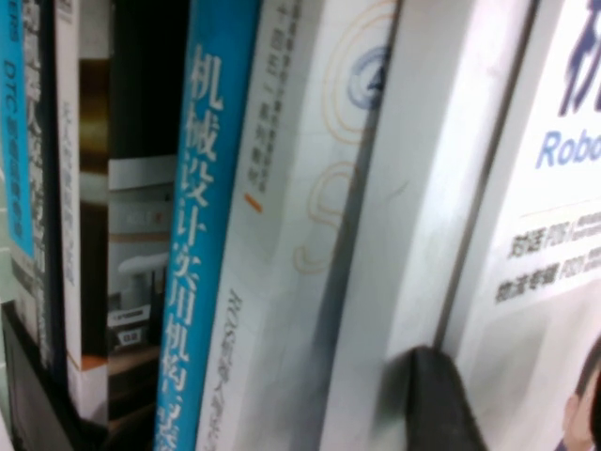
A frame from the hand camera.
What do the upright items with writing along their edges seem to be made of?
They seem to be made of paper and card.
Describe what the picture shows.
A close, slightly blurry view of a row of upright books and magazines, many with Chinese writing, including one with a bright blue spine, and a dark blurry shape at the bottom.
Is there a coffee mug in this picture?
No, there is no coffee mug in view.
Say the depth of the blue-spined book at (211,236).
approximately 11.0 cm
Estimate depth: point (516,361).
approximately 12.7 cm
